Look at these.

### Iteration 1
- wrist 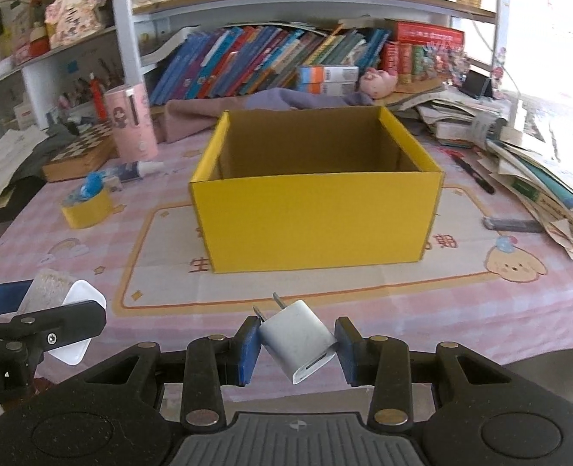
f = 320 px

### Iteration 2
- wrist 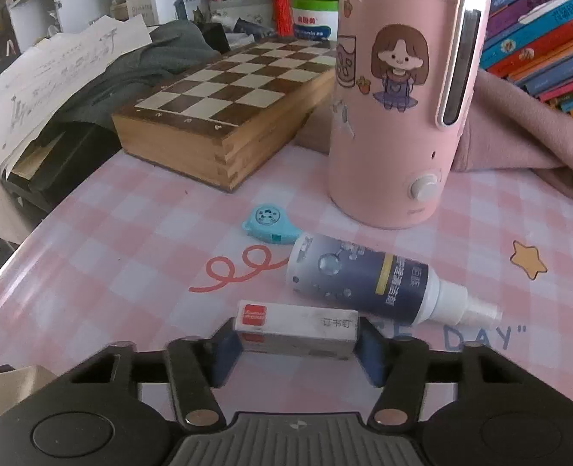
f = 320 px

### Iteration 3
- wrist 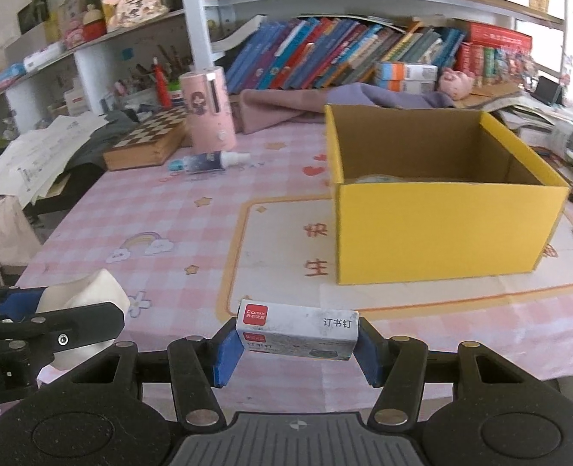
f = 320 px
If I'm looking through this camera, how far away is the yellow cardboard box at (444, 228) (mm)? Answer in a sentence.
The camera is separated from the yellow cardboard box at (444, 228) by 266 millimetres.

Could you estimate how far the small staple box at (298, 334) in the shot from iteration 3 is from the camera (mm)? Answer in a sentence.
Looking through the camera, the small staple box at (298, 334) in the shot from iteration 3 is about 116 millimetres away.

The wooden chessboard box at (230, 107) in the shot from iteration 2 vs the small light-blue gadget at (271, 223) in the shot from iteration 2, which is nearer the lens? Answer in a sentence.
Between the wooden chessboard box at (230, 107) in the shot from iteration 2 and the small light-blue gadget at (271, 223) in the shot from iteration 2, the one that comes first in depth is the small light-blue gadget.

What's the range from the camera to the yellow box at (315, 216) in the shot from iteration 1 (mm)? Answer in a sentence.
The camera is separated from the yellow box at (315, 216) in the shot from iteration 1 by 306 millimetres.

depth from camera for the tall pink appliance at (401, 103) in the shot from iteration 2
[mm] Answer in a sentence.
The depth of the tall pink appliance at (401, 103) in the shot from iteration 2 is 144 millimetres.

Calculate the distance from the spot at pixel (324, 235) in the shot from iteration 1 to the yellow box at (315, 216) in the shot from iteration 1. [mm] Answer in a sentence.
As the crow flies, the spot at pixel (324, 235) in the shot from iteration 1 to the yellow box at (315, 216) in the shot from iteration 1 is 27 millimetres.

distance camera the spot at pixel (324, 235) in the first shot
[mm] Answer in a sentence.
Seen from the camera, the spot at pixel (324, 235) in the first shot lies at a depth of 322 millimetres.

